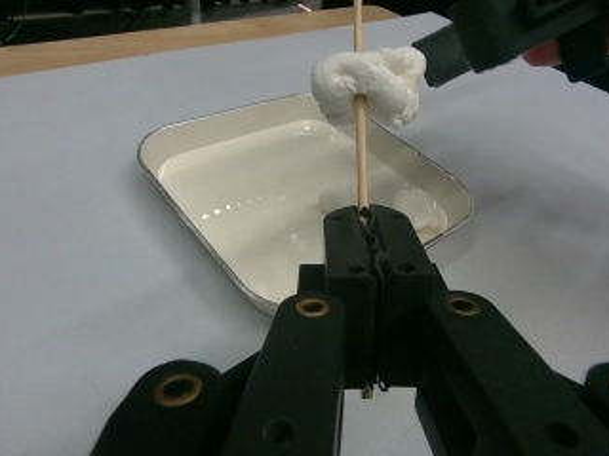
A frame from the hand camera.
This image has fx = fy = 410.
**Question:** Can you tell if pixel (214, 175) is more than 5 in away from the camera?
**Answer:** Yep.

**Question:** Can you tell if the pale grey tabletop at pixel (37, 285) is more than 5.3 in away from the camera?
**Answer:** Yep.

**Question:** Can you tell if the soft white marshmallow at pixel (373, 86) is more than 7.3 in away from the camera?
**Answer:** Nope.

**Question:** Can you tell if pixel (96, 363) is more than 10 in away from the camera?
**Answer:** Nope.

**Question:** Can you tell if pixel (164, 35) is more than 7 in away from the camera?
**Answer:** Yep.

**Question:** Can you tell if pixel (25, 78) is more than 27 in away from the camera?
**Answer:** Nope.

